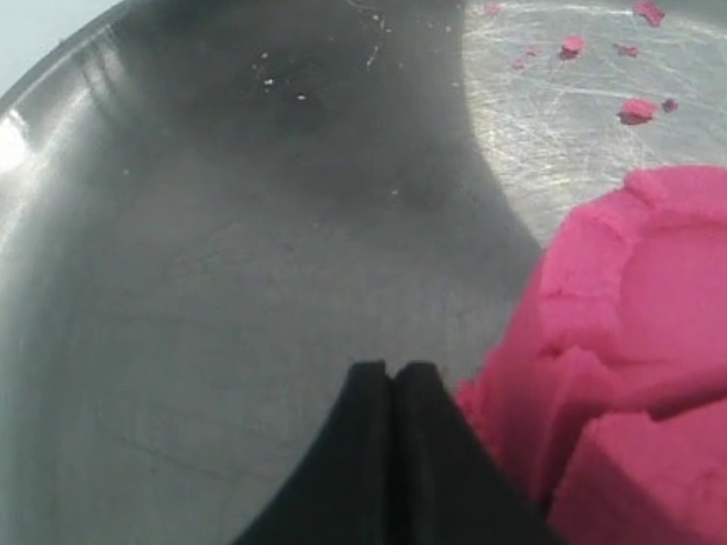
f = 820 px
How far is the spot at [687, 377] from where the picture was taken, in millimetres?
113 mm
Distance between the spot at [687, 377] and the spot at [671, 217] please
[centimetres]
2.9 cm
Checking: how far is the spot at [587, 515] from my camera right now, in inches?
4.2 in
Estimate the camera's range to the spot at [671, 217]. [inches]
5.1 in
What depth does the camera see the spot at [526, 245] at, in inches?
7.0 in
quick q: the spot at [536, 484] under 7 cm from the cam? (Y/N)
N
